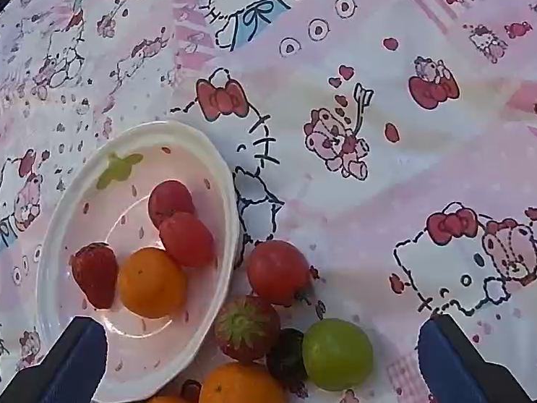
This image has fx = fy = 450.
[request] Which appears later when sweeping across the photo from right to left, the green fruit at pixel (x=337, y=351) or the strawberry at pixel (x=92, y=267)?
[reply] The strawberry
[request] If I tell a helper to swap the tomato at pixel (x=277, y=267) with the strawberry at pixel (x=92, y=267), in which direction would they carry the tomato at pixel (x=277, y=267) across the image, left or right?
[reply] Left
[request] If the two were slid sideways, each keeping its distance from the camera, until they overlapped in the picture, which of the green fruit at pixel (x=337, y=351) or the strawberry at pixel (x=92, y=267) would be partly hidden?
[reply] The strawberry
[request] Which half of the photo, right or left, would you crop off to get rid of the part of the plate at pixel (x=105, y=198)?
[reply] Left
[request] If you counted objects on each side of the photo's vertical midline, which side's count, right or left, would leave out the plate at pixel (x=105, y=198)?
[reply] Right
